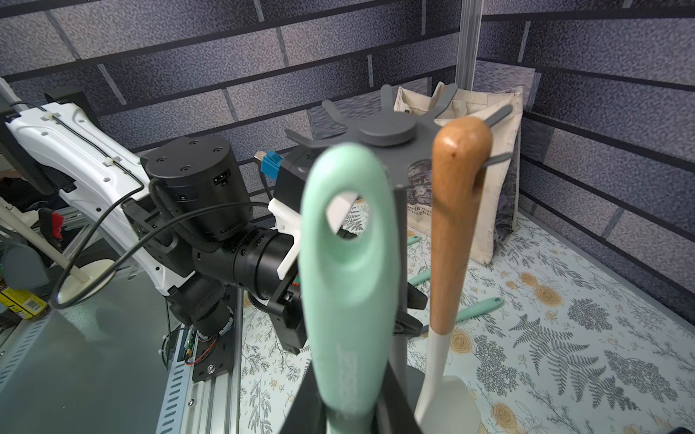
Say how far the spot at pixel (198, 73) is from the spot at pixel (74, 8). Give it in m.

~0.194 meters

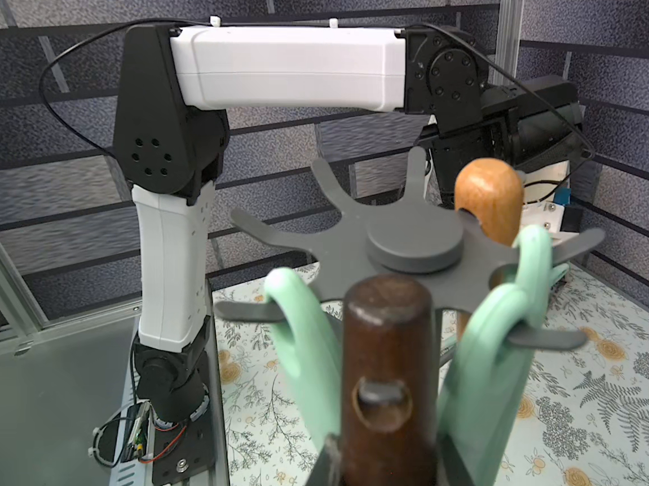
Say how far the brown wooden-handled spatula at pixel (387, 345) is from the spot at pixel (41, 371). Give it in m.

~0.782 meters

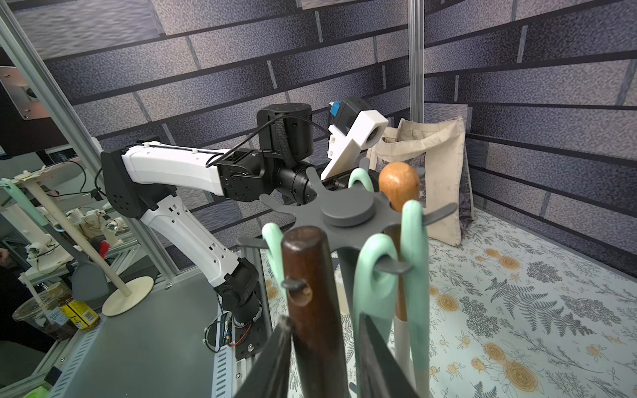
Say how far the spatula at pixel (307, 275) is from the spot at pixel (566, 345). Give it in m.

~0.563 meters

